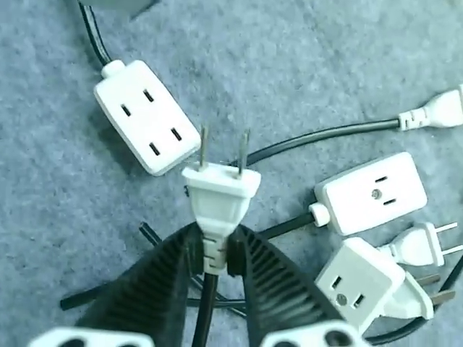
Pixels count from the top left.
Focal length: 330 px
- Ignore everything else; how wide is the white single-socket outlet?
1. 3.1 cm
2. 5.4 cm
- 1.
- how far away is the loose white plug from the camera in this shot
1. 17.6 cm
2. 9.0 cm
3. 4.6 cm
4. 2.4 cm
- 1.
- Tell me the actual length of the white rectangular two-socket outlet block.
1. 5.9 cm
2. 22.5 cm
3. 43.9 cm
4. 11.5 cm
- 1.
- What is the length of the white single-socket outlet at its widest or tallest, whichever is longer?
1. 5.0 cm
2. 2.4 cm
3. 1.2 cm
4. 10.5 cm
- 1.
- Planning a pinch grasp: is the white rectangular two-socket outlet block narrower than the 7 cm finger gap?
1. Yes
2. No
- 1.
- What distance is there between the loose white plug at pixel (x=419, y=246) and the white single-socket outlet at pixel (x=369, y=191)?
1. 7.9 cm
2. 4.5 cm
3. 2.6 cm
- 2.
